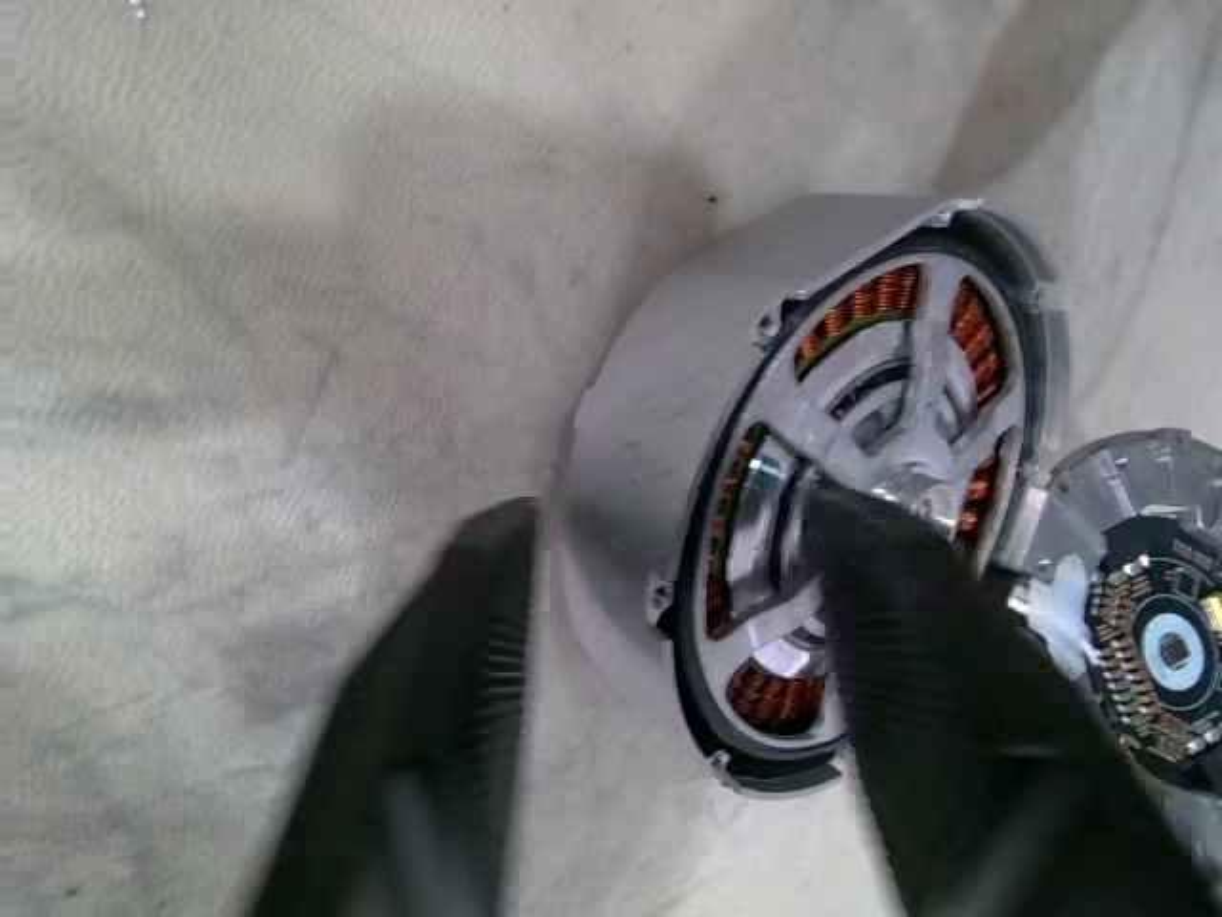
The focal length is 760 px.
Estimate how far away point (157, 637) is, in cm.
9.3
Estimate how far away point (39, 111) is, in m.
0.073
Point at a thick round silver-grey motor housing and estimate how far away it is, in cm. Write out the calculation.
Position in the image: (871, 342)
Edges: (617, 683), (1004, 220)
Size in the image = √((1004 - 617)² + (683 - 220)²) = 603 px
Physical size ≈ 9.4 cm
Depth = focal length × physical size / size in the image = 760 × 9.4 / 603 = 11.8 cm
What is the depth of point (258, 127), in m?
0.084
